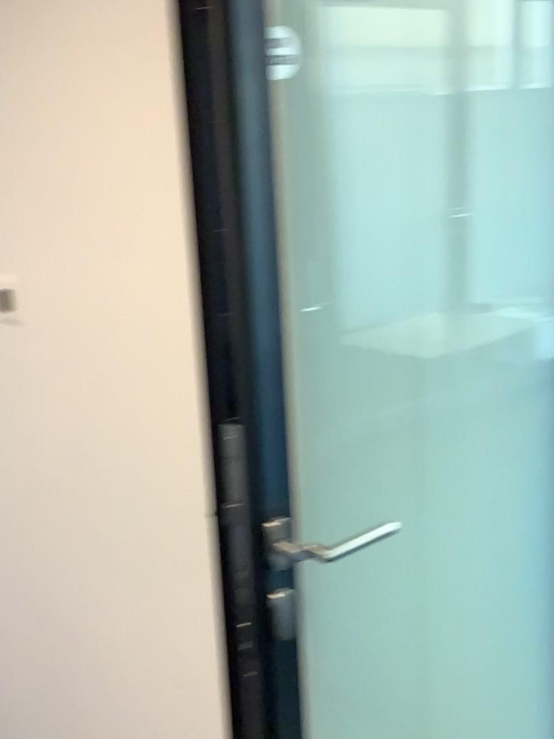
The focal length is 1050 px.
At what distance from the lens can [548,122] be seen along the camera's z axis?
186 centimetres

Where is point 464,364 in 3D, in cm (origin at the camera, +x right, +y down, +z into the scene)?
(32, -1, 179)

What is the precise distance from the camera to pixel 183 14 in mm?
1202

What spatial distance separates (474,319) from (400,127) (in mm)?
375

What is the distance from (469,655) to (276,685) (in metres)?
0.66

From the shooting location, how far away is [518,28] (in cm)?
176

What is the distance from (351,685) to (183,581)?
332mm

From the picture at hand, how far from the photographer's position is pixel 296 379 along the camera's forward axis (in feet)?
4.89

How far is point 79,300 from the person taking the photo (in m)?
1.83

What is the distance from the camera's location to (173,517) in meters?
1.76

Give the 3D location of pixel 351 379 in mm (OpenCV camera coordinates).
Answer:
(112, 15, 1584)

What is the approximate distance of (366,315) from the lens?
1.59 metres

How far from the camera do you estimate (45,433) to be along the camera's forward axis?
202 cm

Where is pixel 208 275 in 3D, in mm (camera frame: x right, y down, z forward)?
(-83, -113, 1278)

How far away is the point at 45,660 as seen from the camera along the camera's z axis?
2.23 meters
